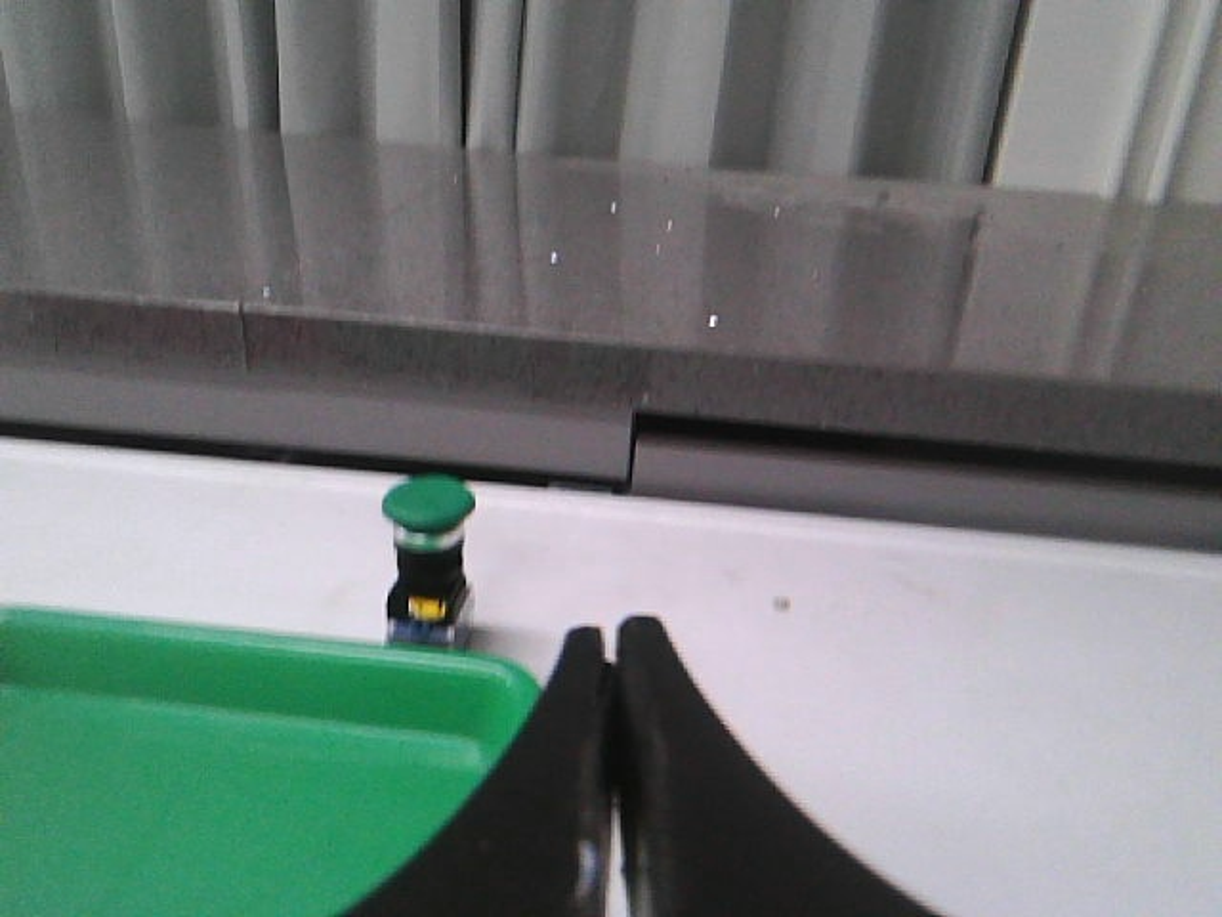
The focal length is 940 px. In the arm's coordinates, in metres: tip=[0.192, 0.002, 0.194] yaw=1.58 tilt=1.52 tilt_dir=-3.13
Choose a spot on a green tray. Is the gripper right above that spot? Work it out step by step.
Green tray: at (193, 768)
Spot straight below the gripper: below the picture
Error right in the picture ≈ -0.146 m
Error up in the picture ≈ 0.176 m
Picture right, in the arm's axes = (cos(yaw), sin(yaw)) = (cos(1.58), sin(1.58)) = (-0.009, 1.000)
Picture up, in the arm's axes = (-sin(yaw), cos(yaw)) = (-1.000, -0.009)
Move = error right * picture right + error up * picture up = -0.146 * (-0.009, 1.000) + 0.176 * (-1.000, -0.009) = (-0.175, -0.148) m
Goal = tip + move = (0.192, 0.002) + (-0.175, -0.148) = (0.017, -0.146) m
Length of the move = sqrt((-0.175)^2 + (-0.148)^2) = 0.229 m
Lined up (within 0.02 m)? 0.229 >= 0.02, so no
